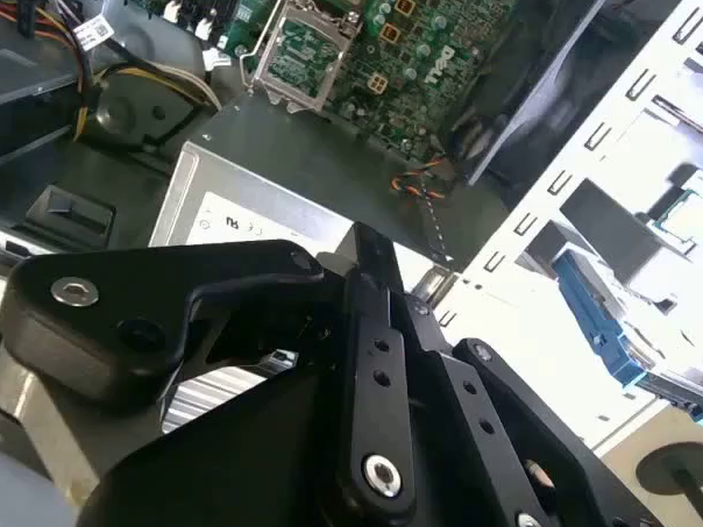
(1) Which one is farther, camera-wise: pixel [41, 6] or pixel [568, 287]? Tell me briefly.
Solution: In this photo, of pixel [41, 6] and pixel [568, 287], the more distant one is pixel [568, 287].
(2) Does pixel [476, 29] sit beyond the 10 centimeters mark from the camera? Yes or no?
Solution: Yes
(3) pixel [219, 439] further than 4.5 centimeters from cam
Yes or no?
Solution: Yes
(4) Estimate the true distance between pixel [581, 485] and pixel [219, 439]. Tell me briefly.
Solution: The 3D distance between pixel [581, 485] and pixel [219, 439] comes to 6.5 centimeters.
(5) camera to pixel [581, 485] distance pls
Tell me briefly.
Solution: Pixel [581, 485] sits 8.3 centimeters from the camera.
